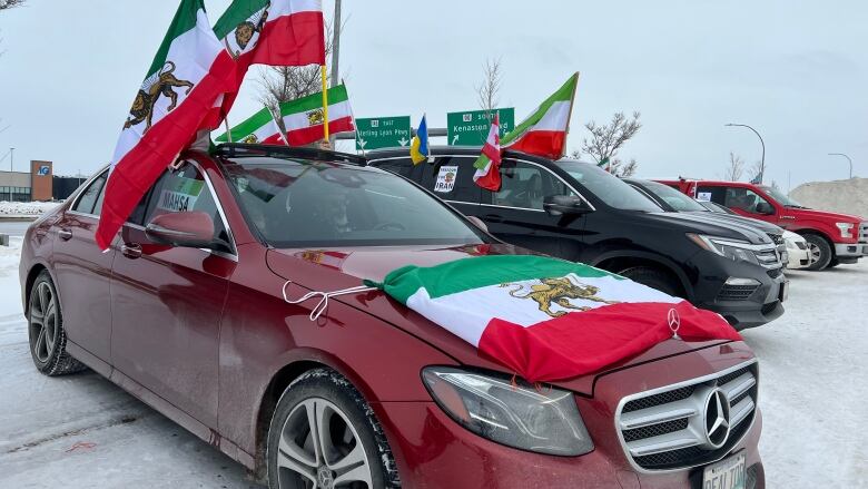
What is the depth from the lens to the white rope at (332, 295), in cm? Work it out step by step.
Edges: (282, 285), (377, 289)
Real span across the line of sight ~ 34.3 cm
Span in the image = sqrt((377 - 282)**2 + (289 - 285)**2) = 95 px
Focal length ~ 660 px
Depth = focal length * real span / span in the image = 660 * 34.3 / 95 = 238.3 cm
